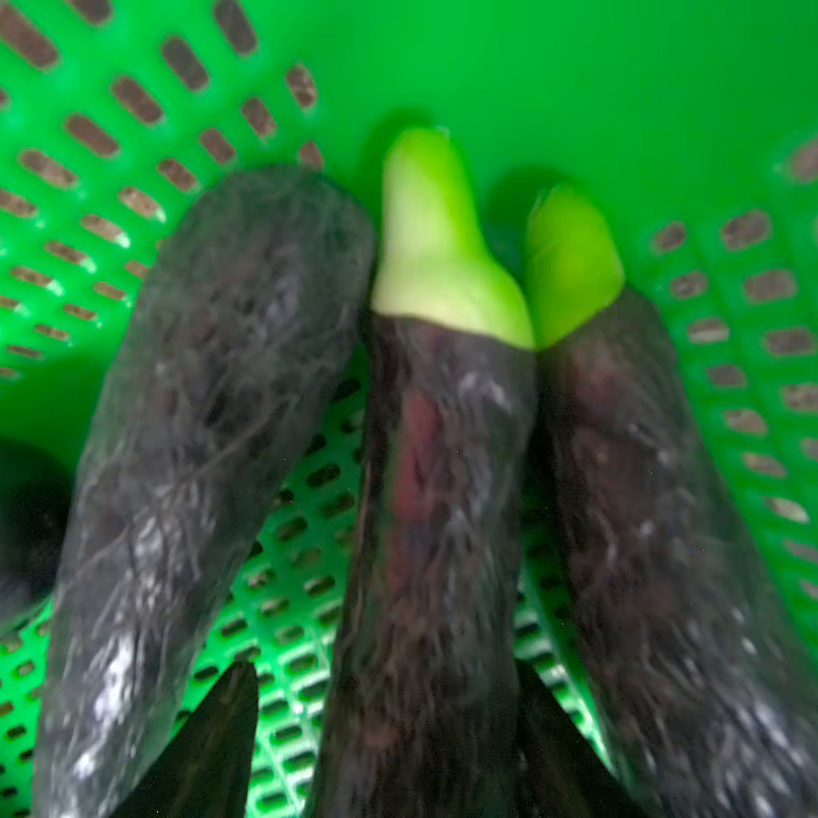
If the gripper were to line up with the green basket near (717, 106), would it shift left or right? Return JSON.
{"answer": "right"}
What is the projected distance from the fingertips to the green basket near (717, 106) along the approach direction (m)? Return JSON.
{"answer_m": 0.014}
